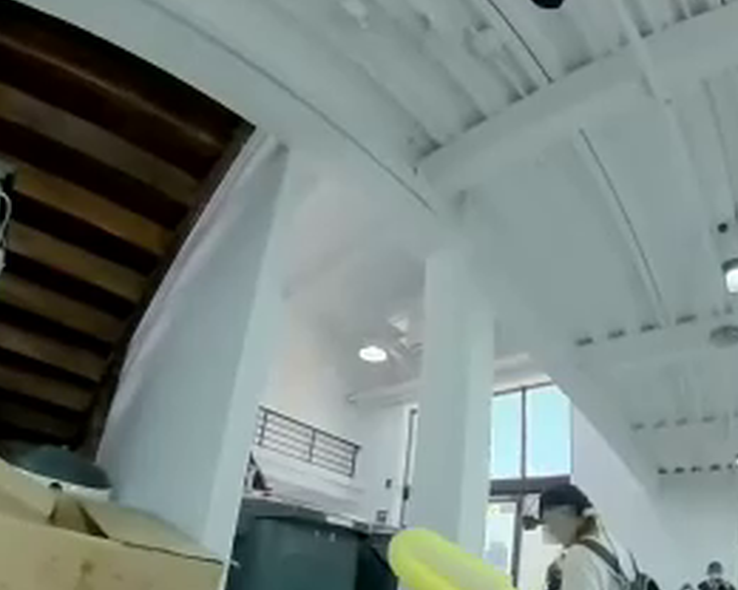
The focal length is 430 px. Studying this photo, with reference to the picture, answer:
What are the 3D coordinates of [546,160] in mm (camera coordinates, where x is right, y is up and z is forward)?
(797, 630, 2043)

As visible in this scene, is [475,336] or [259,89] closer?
[259,89]

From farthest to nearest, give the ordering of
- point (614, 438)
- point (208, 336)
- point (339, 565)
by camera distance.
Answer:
1. point (614, 438)
2. point (208, 336)
3. point (339, 565)

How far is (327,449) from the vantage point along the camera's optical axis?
4.552m

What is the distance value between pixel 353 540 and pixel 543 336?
1.880m

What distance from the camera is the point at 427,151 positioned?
6.873 ft

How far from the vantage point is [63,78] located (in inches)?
57.53

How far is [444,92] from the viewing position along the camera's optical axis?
1.837 m

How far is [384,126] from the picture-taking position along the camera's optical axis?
1.905 metres

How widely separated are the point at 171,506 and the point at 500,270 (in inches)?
79.56

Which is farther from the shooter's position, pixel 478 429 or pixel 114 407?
pixel 114 407

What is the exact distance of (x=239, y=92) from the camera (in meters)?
1.563

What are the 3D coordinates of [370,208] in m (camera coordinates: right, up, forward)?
(0.010, 0.395, 2.076)

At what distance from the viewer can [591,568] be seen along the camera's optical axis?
1.336 meters

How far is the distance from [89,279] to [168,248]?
0.410 m

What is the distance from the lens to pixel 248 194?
75.50 inches

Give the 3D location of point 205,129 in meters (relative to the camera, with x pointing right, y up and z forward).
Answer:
(-0.644, 0.731, 1.791)

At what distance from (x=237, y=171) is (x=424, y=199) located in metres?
0.861

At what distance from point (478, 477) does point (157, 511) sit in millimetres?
1188

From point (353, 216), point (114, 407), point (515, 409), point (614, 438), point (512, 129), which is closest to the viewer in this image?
point (512, 129)

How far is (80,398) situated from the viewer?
2089 millimetres

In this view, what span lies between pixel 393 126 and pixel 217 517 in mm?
1712

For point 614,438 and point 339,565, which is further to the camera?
point 614,438
